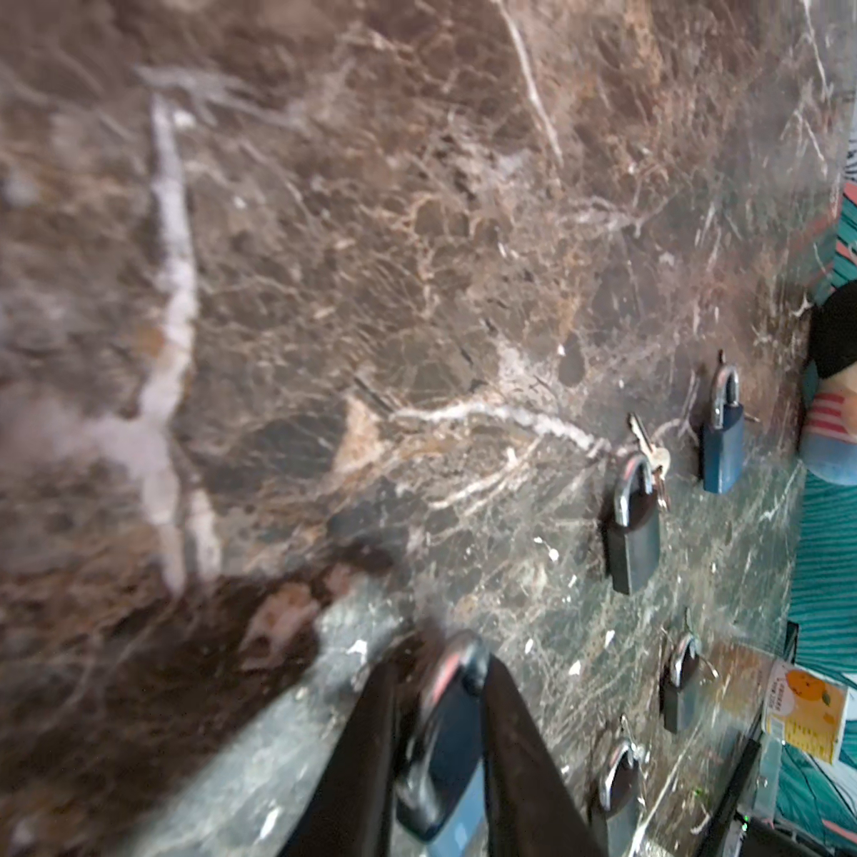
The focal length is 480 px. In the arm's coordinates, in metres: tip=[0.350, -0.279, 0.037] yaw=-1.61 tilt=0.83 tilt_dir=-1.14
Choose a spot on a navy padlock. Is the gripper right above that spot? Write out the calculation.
Navy padlock: at (721, 438)
Spot straight below the gripper: (363, 645)
Offset right in the image ≈ 0.216 m
Offset up in the image ≈ 0.019 m
Image right, in the arm's axes = (cos(yaw), sin(yaw)) = (cos(-1.61), sin(-1.61)) = (-0.039, -0.999)
Image up, in the arm's axes = (-sin(yaw), cos(yaw)) = (0.999, -0.039)
Move = offset right × image right + offset up × image up = 0.216 × (-0.039, -0.999) + 0.019 × (0.999, -0.039) = (0.011, -0.217) m
New position = tip + move = (0.350, -0.279) + (0.011, -0.217) = (0.361, -0.496) m
Distance to move = √(0.011² + (-0.217)²) = 0.217 m
Lined up (within 0.02 m)? 0.217 ≥ 0.02, so no
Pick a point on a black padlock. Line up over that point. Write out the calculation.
Black padlock: at (635, 528)
Spot straight below the gripper: (363, 645)
Offset right in the image ≈ 0.117 m
Offset up in the image ≈ 0.000 m
Image right, in the arm's axes = (cos(yaw), sin(yaw)) = (cos(-1.61), sin(-1.61)) = (-0.039, -0.999)
Image up, in the arm's axes = (-sin(yaw), cos(yaw)) = (0.999, -0.039)
Move = offset right × image right + offset up × image up = 0.117 × (-0.039, -0.999) + 0.000 × (0.999, -0.039) = (-0.005, -0.117) m
New position = tip + move = (0.350, -0.279) + (-0.005, -0.117) = (0.345, -0.396) m
Distance to move = √((-0.005)² + (-0.117)²) = 0.117 m
Lined up before moving (within 0.02 m)? 0.117 ≥ 0.02, so no
